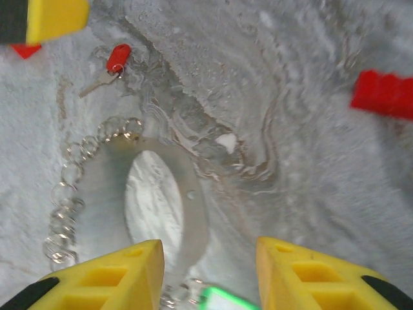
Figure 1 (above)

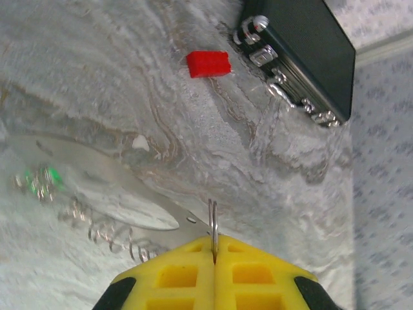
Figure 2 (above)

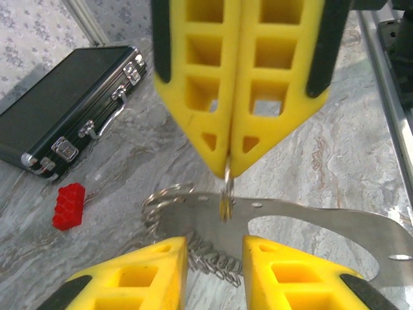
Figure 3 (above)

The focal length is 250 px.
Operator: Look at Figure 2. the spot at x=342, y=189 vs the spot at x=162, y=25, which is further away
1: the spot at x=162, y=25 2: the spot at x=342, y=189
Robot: 2
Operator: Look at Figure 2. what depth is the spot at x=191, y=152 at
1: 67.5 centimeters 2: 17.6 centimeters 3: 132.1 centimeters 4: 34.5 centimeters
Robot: 4
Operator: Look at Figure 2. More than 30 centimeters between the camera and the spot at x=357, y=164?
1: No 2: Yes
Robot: 2
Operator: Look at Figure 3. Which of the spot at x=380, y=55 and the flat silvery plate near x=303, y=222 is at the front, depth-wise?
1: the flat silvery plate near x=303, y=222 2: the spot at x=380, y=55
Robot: 1
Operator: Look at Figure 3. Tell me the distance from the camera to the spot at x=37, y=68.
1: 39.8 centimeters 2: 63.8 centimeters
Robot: 2
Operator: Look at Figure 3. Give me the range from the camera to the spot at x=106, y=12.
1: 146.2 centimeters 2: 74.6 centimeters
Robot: 2
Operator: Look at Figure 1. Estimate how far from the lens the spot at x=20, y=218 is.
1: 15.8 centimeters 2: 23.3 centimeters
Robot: 2
